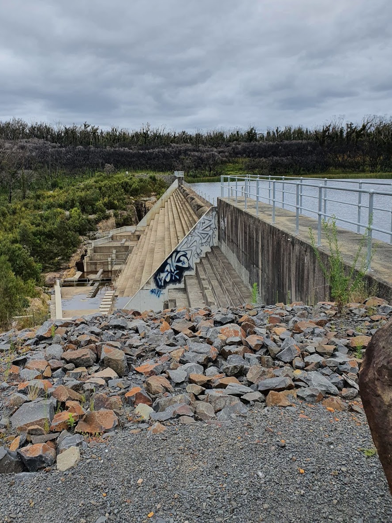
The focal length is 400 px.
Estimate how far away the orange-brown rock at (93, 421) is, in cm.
290.6
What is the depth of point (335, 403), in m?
2.906
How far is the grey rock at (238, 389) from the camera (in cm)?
327.0
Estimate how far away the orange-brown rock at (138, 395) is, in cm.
329.7
